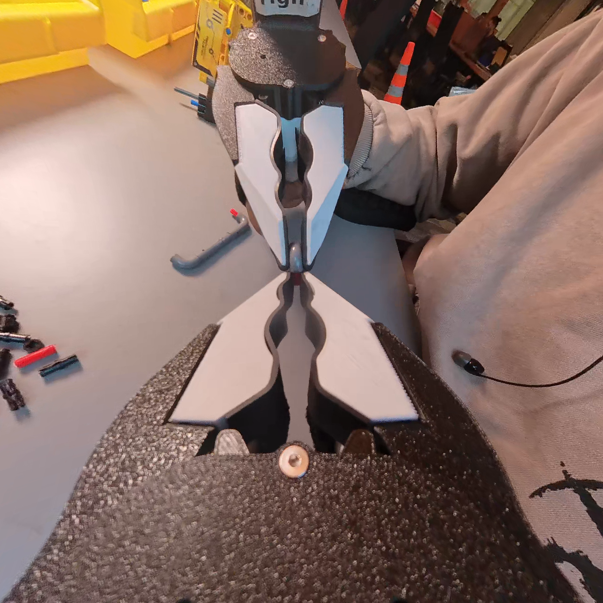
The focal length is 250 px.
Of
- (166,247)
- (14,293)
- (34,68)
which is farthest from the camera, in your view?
(34,68)

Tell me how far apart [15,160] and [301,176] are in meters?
0.21

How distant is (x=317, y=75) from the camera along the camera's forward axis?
154 mm

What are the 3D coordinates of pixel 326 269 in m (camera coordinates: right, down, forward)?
(0.026, -0.034, 0.266)

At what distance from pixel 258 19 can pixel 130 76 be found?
228mm

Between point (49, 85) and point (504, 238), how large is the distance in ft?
1.40

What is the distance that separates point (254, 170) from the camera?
0.464 feet

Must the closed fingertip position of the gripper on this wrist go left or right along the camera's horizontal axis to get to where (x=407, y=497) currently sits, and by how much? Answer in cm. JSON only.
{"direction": "right", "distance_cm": 2.0}

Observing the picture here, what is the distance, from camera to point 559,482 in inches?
5.90

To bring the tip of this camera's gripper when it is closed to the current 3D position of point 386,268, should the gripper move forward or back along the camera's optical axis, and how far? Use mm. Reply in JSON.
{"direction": "forward", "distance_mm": 158}

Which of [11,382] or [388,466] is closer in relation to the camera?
[388,466]

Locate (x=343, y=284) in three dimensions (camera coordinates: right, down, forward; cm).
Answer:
(4.4, -1.8, 26.5)

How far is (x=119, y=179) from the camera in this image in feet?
0.71

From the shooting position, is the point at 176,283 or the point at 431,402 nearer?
the point at 431,402

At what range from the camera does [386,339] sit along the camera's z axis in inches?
3.52

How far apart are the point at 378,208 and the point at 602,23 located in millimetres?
220

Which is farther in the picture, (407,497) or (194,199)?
(194,199)

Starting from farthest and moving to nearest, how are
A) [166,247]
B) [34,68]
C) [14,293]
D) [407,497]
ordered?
[34,68], [166,247], [14,293], [407,497]

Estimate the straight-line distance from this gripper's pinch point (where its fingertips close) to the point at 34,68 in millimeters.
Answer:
317

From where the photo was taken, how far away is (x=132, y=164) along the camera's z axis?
0.23 meters

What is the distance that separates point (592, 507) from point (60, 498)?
0.887 ft

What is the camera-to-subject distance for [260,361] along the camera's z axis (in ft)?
0.26

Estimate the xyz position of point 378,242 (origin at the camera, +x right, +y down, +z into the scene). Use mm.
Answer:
(101, -77, 332)

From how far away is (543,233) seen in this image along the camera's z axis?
18.9cm

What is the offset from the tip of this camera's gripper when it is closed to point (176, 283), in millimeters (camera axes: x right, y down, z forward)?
(-95, 1, 39)

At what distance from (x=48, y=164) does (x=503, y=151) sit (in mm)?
426

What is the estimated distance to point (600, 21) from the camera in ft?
0.68
